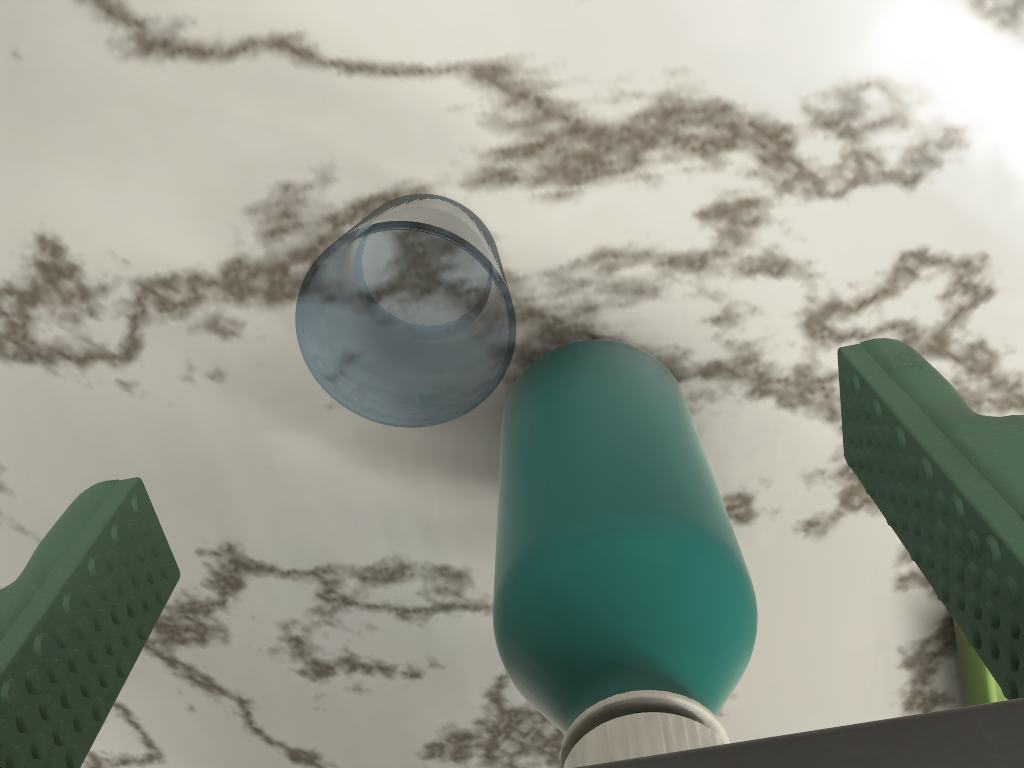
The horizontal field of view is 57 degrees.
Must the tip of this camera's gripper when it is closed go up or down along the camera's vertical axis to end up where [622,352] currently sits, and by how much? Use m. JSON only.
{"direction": "up", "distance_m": 0.022}

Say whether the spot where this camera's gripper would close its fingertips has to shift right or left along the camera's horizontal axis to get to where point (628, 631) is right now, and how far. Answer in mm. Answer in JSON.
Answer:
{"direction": "right", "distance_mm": 25}

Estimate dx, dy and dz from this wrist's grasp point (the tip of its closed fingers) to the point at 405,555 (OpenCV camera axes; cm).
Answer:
(-3.2, 4.3, 15.7)

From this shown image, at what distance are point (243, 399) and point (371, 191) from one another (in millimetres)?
76

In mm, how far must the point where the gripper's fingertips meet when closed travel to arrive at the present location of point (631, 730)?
49

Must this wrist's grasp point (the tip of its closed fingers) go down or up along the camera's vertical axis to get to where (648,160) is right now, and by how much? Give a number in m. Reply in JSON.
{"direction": "up", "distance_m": 0.074}

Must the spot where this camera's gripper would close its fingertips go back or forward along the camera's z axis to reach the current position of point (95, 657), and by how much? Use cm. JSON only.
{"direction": "back", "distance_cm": 2.4}

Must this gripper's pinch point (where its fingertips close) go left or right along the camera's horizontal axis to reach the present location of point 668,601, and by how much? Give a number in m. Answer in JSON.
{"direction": "right", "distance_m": 0.033}

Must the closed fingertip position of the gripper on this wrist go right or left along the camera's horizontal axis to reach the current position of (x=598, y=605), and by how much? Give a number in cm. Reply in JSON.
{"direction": "right", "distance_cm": 1.9}

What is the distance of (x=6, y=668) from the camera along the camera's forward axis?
111mm

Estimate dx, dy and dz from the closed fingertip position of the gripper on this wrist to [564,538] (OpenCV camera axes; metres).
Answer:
(0.014, 0.017, 0.036)

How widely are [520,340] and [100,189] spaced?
0.124 meters

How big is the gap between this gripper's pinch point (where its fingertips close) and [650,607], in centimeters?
4.7

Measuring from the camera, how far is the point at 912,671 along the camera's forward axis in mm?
327

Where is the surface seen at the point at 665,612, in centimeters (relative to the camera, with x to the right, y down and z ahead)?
(2.9, 4.2, 17.6)

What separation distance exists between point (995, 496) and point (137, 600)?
117 millimetres

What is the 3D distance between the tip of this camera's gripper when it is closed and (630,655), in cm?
4.8

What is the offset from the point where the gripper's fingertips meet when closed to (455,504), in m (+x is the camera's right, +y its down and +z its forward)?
(-0.015, 0.025, 0.149)

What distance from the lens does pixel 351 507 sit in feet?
0.991

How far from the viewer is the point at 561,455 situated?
21.6cm
